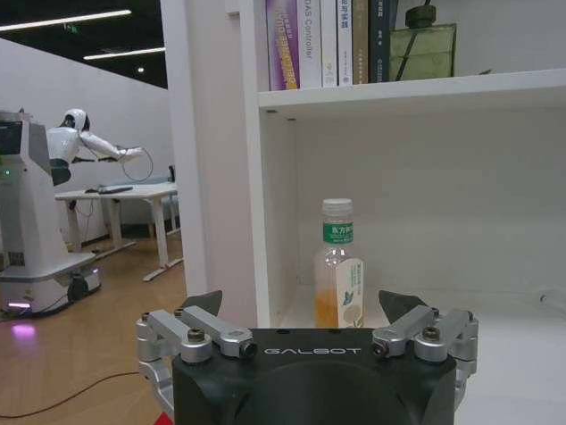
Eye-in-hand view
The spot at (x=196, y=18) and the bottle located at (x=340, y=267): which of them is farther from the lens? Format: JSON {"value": "spot at (x=196, y=18)"}
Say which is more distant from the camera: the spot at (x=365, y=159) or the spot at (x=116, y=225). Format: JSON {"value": "spot at (x=116, y=225)"}
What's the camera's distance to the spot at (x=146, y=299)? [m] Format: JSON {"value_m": 2.499}
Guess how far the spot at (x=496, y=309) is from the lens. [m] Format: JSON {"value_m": 0.575}
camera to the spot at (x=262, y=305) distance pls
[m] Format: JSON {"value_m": 0.486}
